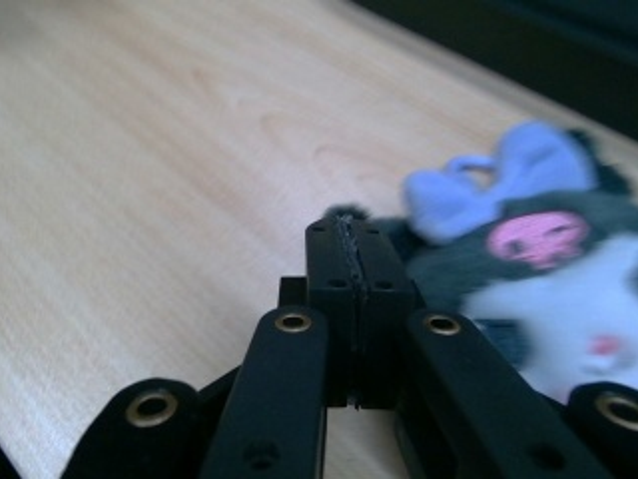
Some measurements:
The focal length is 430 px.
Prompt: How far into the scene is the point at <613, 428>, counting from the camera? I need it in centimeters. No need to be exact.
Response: I'd say 5 cm.

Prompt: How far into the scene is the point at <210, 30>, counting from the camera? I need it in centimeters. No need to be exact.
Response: I'd say 22 cm.

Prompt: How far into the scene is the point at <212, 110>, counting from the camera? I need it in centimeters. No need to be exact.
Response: I'd say 19 cm.

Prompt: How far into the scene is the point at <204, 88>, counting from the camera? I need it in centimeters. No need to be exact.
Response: I'd say 19 cm.

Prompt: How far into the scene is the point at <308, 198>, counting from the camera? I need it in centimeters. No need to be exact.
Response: I'd say 16 cm.

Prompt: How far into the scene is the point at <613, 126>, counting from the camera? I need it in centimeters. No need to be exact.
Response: I'd say 18 cm.

